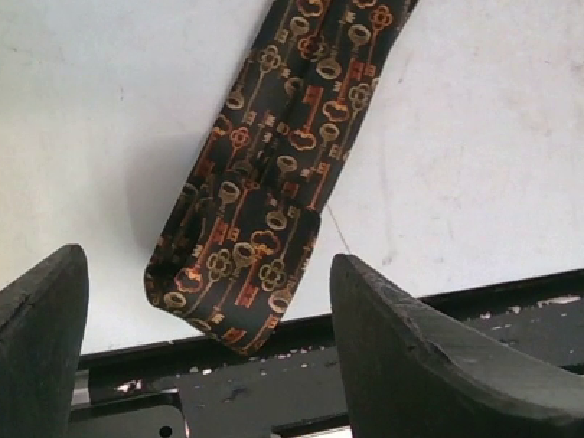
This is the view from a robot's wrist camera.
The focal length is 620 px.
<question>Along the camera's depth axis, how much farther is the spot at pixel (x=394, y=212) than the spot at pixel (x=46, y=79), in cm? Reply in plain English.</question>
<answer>In this image, the spot at pixel (x=394, y=212) is behind the spot at pixel (x=46, y=79) by roughly 6.2 cm.</answer>
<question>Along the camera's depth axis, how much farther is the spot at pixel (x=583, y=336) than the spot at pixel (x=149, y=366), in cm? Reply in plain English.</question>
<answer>In this image, the spot at pixel (x=583, y=336) is behind the spot at pixel (x=149, y=366) by roughly 6.4 cm.</answer>
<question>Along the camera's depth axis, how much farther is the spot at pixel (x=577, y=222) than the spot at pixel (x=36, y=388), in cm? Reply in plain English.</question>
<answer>In this image, the spot at pixel (x=577, y=222) is behind the spot at pixel (x=36, y=388) by roughly 24.2 cm.</answer>
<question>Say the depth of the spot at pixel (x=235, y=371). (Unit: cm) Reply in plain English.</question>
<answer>Along the camera's viewing axis, the spot at pixel (x=235, y=371) is 31.1 cm out.</answer>
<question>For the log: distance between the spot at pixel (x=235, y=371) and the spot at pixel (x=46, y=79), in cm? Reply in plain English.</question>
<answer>The estimated distance from the spot at pixel (x=46, y=79) to the spot at pixel (x=235, y=371) is 16.6 cm.</answer>
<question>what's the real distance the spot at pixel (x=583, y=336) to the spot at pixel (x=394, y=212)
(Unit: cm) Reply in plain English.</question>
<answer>The estimated distance from the spot at pixel (x=394, y=212) to the spot at pixel (x=583, y=336) is 13.6 cm.</answer>
